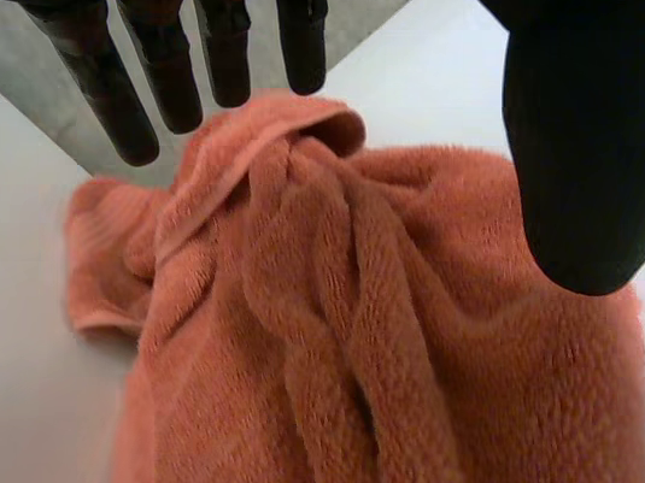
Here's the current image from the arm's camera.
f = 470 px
The spot at <107, 259> sits 32.3 centimeters from the camera.
Of the spot at <141, 301> and the spot at <465, 3>, the one nearer the lens is the spot at <141, 301>.
The picture puts the spot at <94, 187> at a depth of 38.8 centimeters.
Looking at the spot at <13, 205> and the spot at <453, 13>, the camera sits closer to the spot at <13, 205>.
The camera depth at the spot at <136, 311> is 28.9 centimeters.
Between the spot at <453, 13> and the spot at <107, 259>, the distance is 34.2 centimeters.
